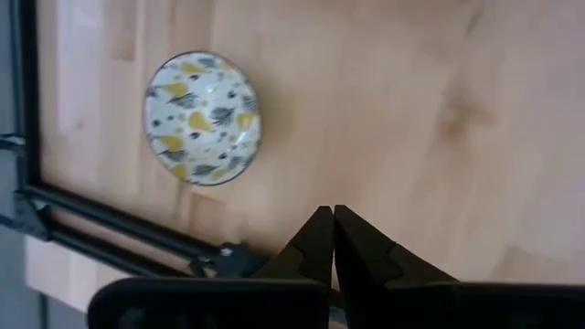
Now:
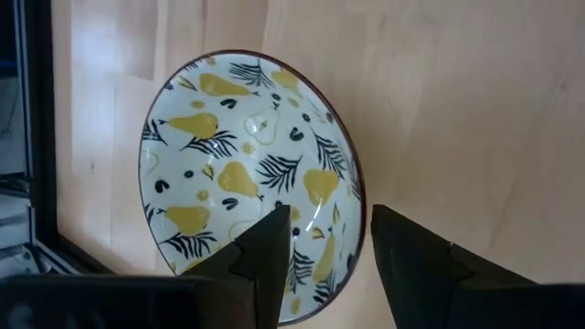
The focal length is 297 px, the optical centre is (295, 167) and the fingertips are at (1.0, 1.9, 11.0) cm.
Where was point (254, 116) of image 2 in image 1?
[207, 85]
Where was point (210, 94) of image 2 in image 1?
[185, 72]
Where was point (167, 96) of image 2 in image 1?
[162, 72]
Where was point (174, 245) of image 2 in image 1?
[166, 154]
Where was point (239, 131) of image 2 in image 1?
[199, 93]
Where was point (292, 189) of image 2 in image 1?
[229, 125]
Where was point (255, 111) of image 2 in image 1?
[208, 82]
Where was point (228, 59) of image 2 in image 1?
[197, 55]
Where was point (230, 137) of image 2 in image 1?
[194, 96]
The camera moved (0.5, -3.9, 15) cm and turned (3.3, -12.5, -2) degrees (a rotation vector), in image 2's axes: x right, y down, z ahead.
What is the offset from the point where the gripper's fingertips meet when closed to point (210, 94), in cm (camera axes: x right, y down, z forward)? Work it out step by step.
In image 1: (185, 72)
Lens distortion: small
Without the rotation = (185, 72) rotated by (-3.3, 12.5, 2) degrees = (258, 93)
Disparity in x = 258 - 210 = 48 px
Pixels from centre = 258 - 295 = -37 px
Depth = (focal length * move right - pixels from centre * move ahead) / disparity = (297 * 0.5 - (-37) * 15) / 48 = (148.5 - (-555)) / 48 = 703.5 / 48 = 14.7 cm
Right of the camera = (x - centre x) * depth / focal length = (210 - 295) * 14.7 / 297 = -4.2 cm
Down from the camera = (y - centre y) * depth / focal length = (94 - 167) * 14.7 / 297 = -3.6 cm
Offset = (right, down, depth) - fingertips = (-4.2, -3.6, 14.7) - (1.0, 1.9, 11.0) = (-5.2, -5.5, 3.7) cm
Between the fingers? no
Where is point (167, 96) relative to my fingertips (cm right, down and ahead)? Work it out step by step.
In image 1: (162, 72)
Lens distortion: small
Without the rotation = (162, 72) rotated by (-3.3, 12.5, 2) degrees = (238, 93)
Disparity in x = 238 - 167 = 71 px
Pixels from centre = 238 - 295 = -57 px
Depth = (focal length * move right - pixels from centre * move ahead) / disparity = (297 * 0.5 - (-57) * 15) / 71 = (148.5 - (-855)) / 71 = 1003.5 / 71 = 14.1 cm
Right of the camera = (x - centre x) * depth / focal length = (167 - 295) * 14.1 / 297 = -6.1 cm
Down from the camera = (y - centre y) * depth / focal length = (96 - 167) * 14.1 / 297 = -3.4 cm
Offset = (right, down, depth) - fingertips = (-6.1, -3.4, 14.1) - (1.0, 1.9, 11.0) = (-7.1, -5.3, 3.1) cm
Between the fingers? no
